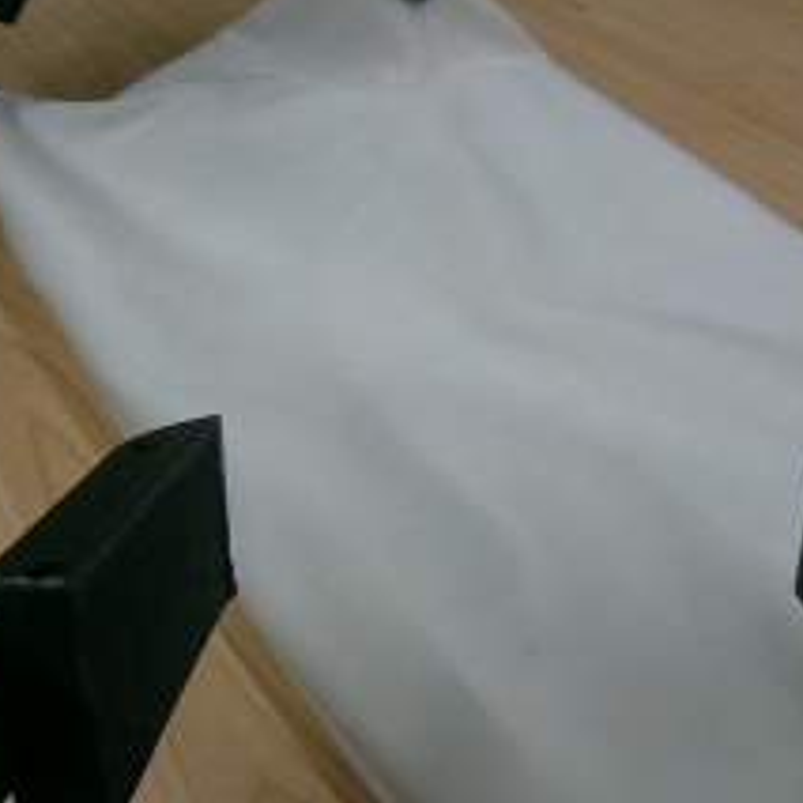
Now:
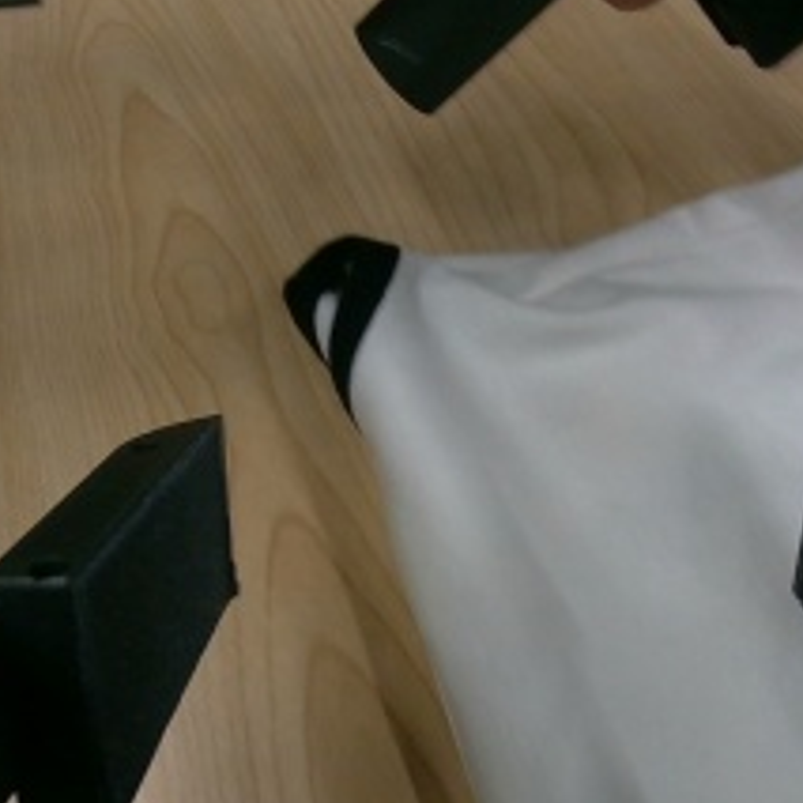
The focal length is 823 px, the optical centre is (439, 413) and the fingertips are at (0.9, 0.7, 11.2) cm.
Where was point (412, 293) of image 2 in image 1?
[11, 113]
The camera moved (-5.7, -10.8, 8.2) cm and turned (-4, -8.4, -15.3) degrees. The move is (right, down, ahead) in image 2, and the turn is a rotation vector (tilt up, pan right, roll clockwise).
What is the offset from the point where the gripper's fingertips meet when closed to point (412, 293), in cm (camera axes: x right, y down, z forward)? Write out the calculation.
In image 1: (11, 113)
Lens distortion: small
Corrected for the turn = (11, 113) rotated by (4, 8.4, 15.3) degrees = (239, -20)
Disparity in y = -20 - 293 = -313 px
Pixels from centre = -20 - 413 = -433 px
Depth = (focal length · move down - pixels from centre · move ahead) / disparity = (823 · (-10.8) - (-433) · 8.2) / (-313) = (-8888.4 - (-3550.6)) / (-313) = -5337.8 / (-313) = 17.1 cm
Right of the camera = (x - centre x) · depth / focal length = (412 - 439) · 17.1 / 823 = -0.6 cm
Down from the camera = (y - centre y) · depth / focal length = (293 - 413) · 17.1 / 823 = -2.5 cm
Offset = (right, down, depth) - fingertips = (-0.6, -2.5, 17.1) - (0.9, 0.7, 11.2) = (-1.5, -3.2, 5.9) cm
Between the fingers? no
